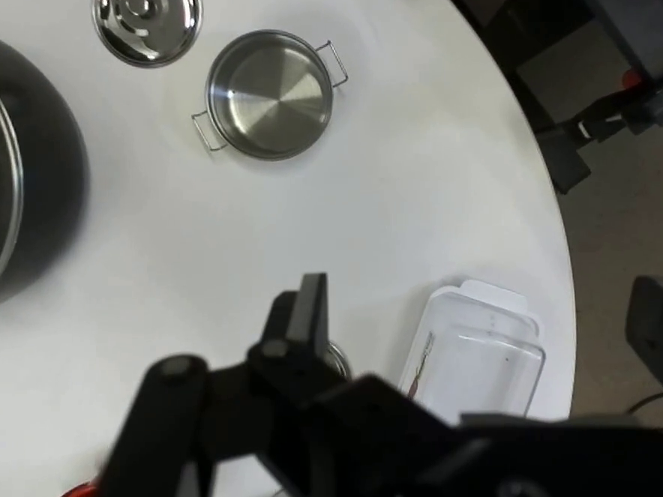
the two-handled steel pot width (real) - 102 millimeters
